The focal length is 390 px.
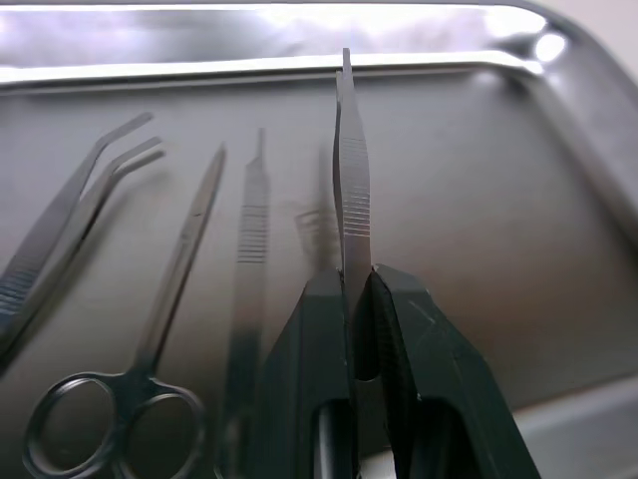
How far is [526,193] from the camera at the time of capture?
0.16m

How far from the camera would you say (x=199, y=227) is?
0.13 meters

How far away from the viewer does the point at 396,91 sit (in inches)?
7.25

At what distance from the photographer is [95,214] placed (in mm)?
129

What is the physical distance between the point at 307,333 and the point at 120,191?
0.10 meters

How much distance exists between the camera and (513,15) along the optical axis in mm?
186

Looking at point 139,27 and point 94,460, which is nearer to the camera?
point 94,460

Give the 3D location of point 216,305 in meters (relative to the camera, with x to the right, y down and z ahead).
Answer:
(-0.030, 0.019, 0.114)

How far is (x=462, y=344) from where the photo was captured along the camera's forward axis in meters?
0.07

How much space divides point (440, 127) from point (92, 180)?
141mm

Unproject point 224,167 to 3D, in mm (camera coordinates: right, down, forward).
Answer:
(-35, -27, 145)

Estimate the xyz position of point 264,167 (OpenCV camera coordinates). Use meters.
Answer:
(-0.020, -0.027, 0.146)

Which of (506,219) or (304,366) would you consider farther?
(506,219)

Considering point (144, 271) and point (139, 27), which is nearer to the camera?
point (144, 271)

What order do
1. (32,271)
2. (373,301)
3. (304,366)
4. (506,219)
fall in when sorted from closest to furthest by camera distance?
1. (304,366)
2. (373,301)
3. (32,271)
4. (506,219)

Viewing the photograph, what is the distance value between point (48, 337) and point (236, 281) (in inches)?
2.02

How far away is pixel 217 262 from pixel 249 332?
26 millimetres

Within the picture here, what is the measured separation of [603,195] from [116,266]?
7.36 inches

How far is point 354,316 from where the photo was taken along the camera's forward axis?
0.09 m

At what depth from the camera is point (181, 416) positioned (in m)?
0.10

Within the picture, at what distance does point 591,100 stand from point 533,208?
73 millimetres

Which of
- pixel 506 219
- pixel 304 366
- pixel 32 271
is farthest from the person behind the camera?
pixel 506 219

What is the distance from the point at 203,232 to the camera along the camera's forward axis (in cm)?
12.8
